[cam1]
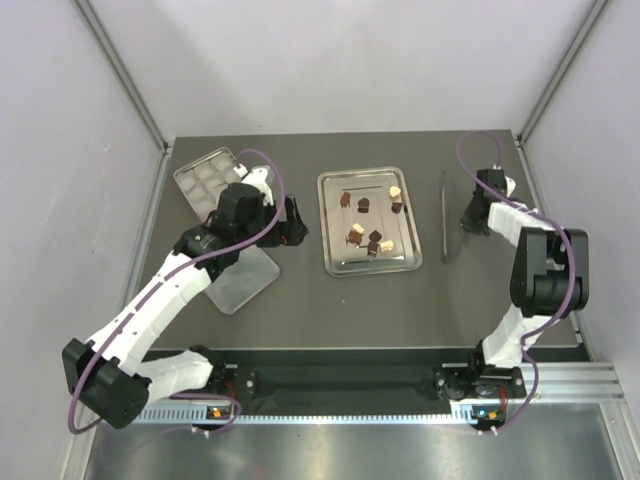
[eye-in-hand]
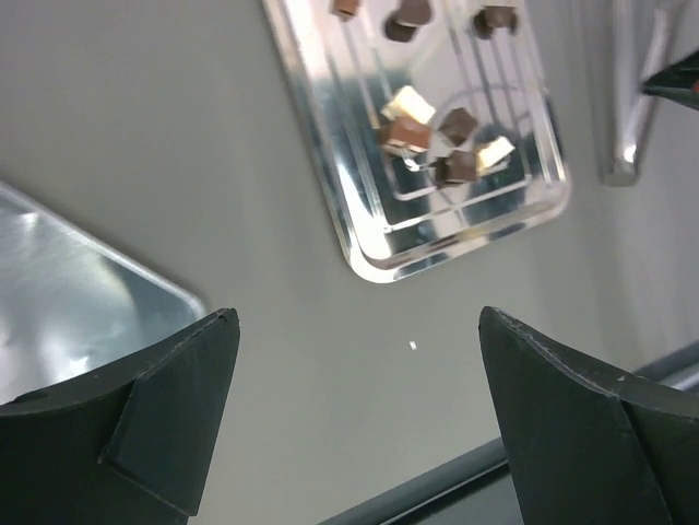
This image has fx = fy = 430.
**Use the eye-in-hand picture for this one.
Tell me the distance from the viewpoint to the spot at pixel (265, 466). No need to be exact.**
About 0.34m.

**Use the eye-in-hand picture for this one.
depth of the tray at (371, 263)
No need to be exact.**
About 0.37m.

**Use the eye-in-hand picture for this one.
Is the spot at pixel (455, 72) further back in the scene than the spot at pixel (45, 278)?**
Yep.

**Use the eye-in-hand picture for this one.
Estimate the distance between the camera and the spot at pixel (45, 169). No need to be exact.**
About 0.29m.

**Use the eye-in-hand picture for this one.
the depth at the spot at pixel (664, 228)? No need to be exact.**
About 0.51m.

